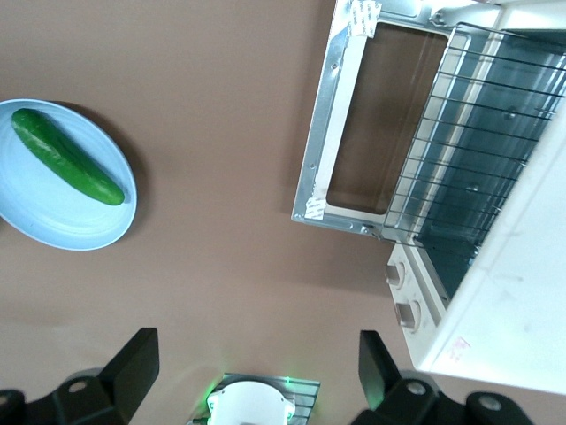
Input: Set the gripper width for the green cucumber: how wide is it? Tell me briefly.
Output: roughly 44 mm
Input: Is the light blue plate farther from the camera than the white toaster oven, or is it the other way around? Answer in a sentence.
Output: The light blue plate is deeper.
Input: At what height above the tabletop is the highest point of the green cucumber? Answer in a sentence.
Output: Its top is 44 mm up.
